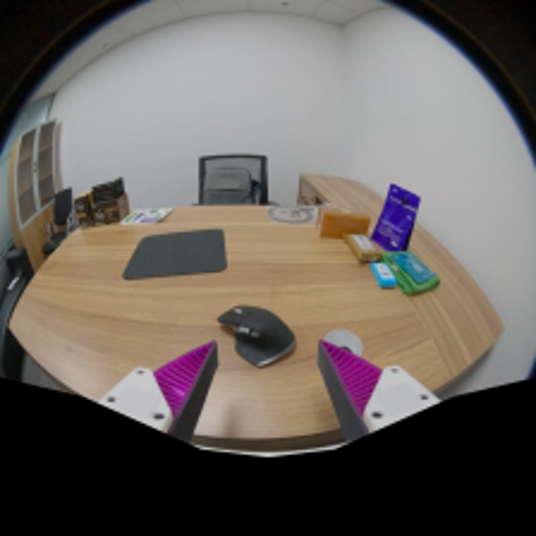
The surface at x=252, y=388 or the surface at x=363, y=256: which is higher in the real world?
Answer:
surface at x=363, y=256
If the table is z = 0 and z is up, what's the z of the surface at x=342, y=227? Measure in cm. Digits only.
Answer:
3.9
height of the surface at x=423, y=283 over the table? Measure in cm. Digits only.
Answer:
2.2
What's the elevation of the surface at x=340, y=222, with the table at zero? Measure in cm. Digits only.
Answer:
5.1
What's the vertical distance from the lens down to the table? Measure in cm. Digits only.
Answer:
27.7
